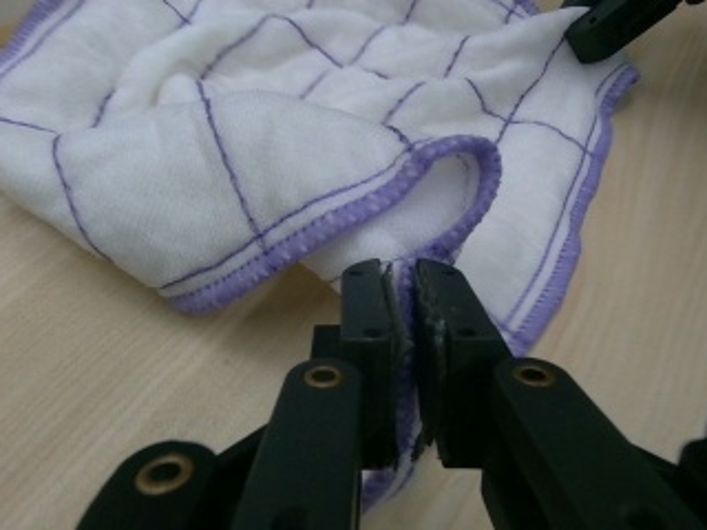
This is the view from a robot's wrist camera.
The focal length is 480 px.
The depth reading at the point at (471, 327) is 79 mm.
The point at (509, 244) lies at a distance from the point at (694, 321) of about 69 mm.
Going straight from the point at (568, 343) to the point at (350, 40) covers 163 mm.
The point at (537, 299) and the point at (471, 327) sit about 86 mm from each other.
